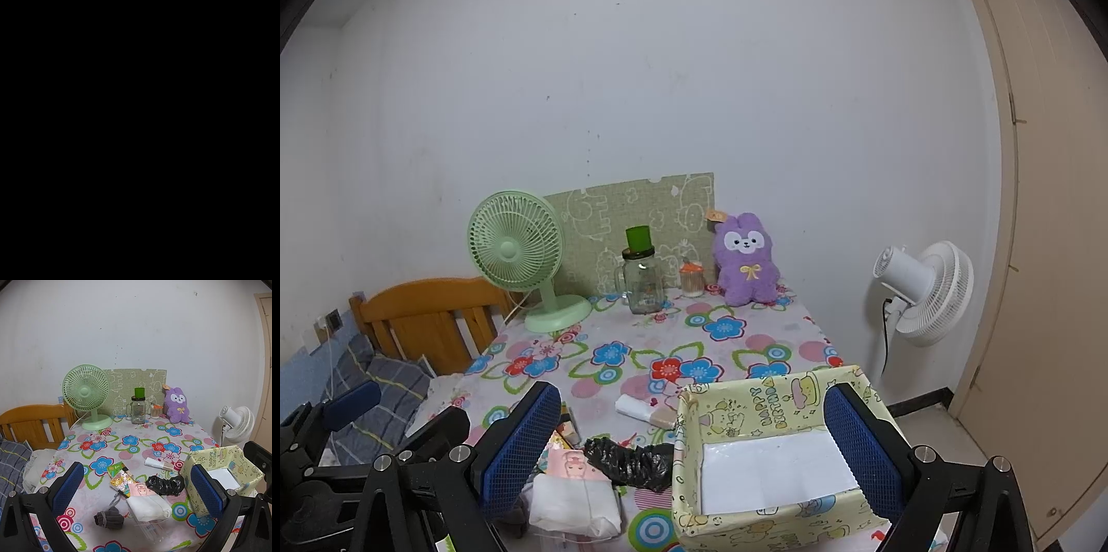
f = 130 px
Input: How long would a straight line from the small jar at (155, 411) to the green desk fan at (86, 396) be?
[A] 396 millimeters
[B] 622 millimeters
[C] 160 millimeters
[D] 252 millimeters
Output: A
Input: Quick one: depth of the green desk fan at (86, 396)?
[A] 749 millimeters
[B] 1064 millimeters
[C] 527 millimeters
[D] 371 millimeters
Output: C
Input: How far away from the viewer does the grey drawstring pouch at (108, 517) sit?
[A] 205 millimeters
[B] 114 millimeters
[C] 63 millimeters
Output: A
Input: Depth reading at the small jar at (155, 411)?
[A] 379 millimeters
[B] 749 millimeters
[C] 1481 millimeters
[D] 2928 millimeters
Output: B
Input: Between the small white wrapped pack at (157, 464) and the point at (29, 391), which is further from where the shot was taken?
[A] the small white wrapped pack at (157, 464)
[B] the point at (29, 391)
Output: B
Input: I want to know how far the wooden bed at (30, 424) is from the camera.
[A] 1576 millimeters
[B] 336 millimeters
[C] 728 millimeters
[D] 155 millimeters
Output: C
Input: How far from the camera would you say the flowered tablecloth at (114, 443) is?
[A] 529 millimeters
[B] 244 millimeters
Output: A
